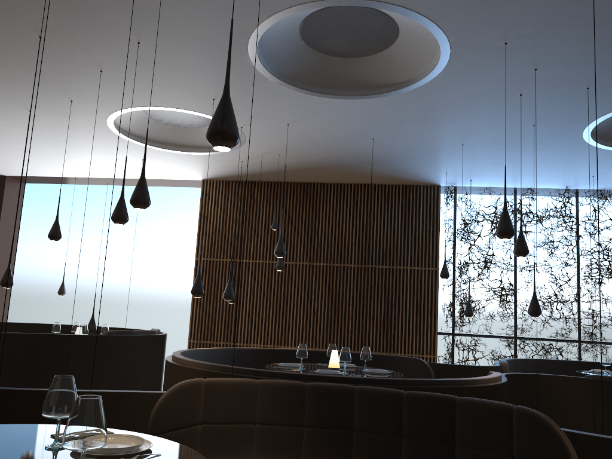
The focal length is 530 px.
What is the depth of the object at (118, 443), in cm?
227.6
